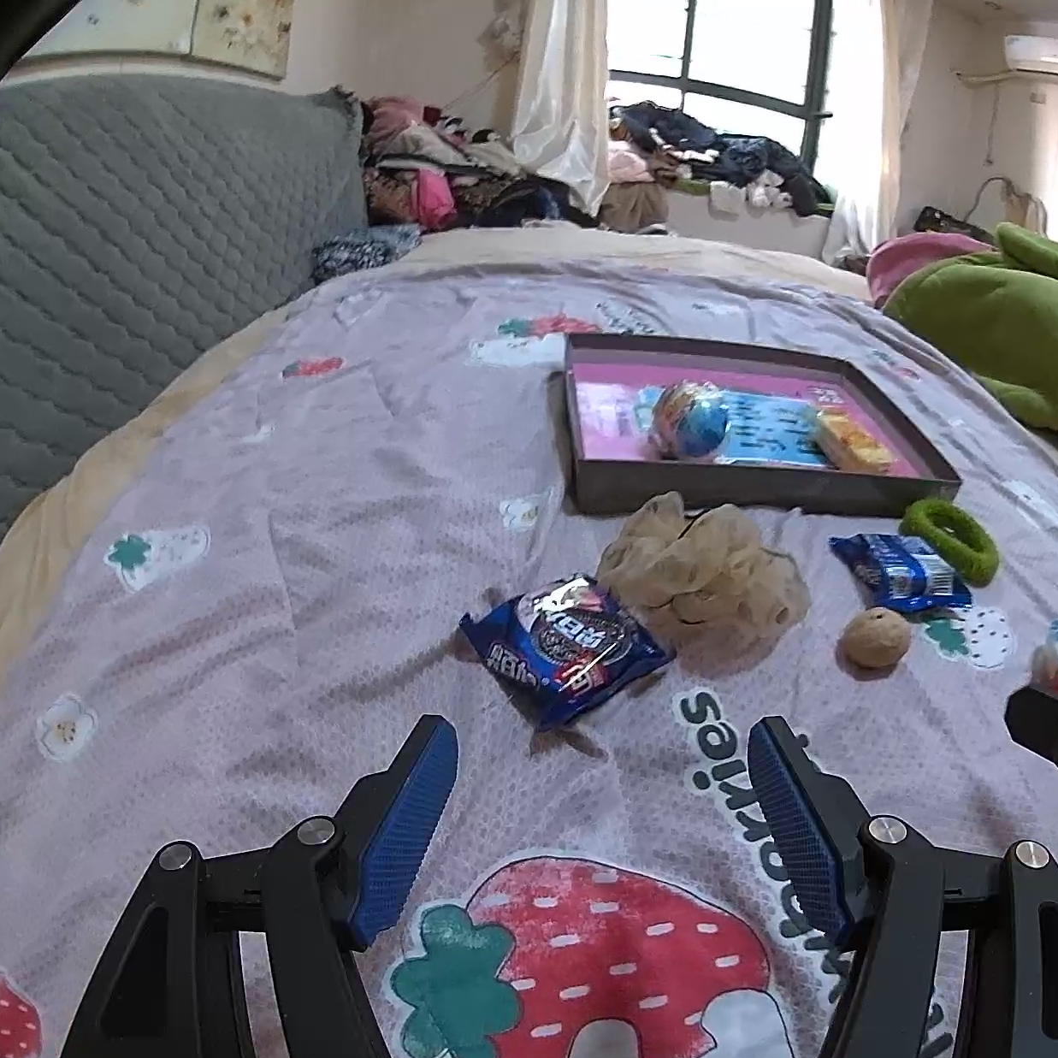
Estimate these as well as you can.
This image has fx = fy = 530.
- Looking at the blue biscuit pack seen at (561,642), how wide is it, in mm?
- It's about 58 mm across.
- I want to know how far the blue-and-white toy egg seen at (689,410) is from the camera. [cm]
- The depth is 32.7 cm.
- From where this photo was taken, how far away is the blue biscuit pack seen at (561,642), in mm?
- Around 208 mm.
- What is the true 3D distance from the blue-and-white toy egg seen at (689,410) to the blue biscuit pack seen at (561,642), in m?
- Approximately 0.194 m.
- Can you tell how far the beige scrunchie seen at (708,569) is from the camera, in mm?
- I'd estimate 213 mm.
